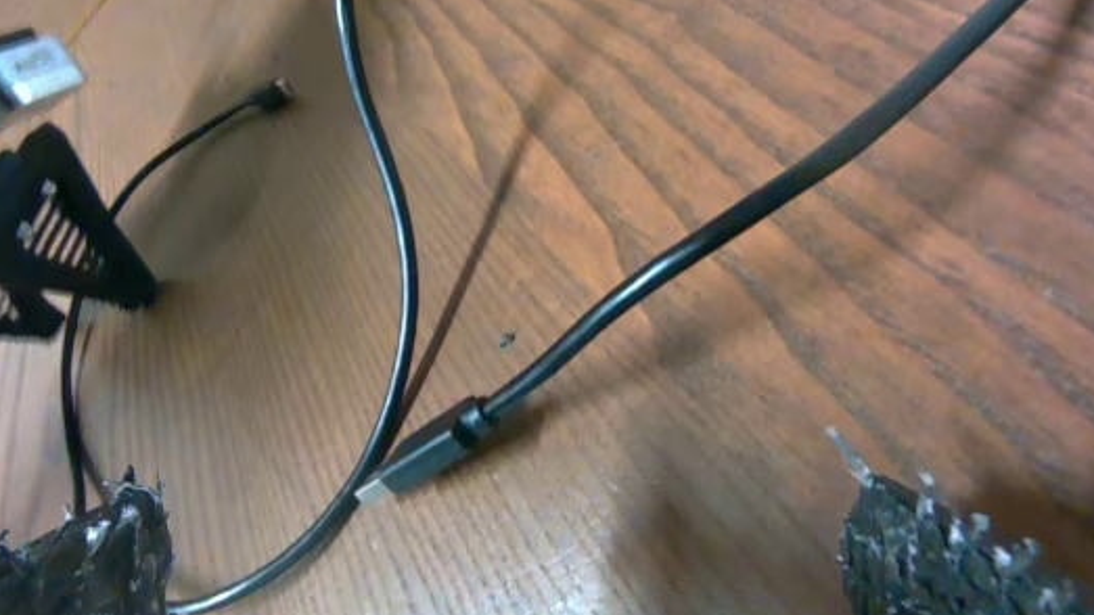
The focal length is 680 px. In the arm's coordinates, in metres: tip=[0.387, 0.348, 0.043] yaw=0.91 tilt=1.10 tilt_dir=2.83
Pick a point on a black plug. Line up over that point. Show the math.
Black plug: at (438, 446)
Spot straight below the gripper: (637, 597)
Offset right in the picture ≈ -0.039 m
Offset up in the picture ≈ 0.033 m
Picture right, in the arm's axes = (cos(yaw), sin(yaw)) = (cos(0.91), sin(0.91)) = (0.614, 0.790)
Picture up, in the arm's axes = (-sin(yaw), cos(yaw)) = (-0.790, 0.614)
Move = offset right × picture right + offset up × picture up = -0.039 × (0.614, 0.790) + 0.033 × (-0.790, 0.614) = (-0.050, -0.011) m
Goal = tip + move = (0.387, 0.348) + (-0.050, -0.011) = (0.337, 0.337) m
Length of the move = √((-0.050)² + (-0.011)²) = 0.051 m
Lined up before moving (within 0.02 m)? 0.051 ≥ 0.02, so no
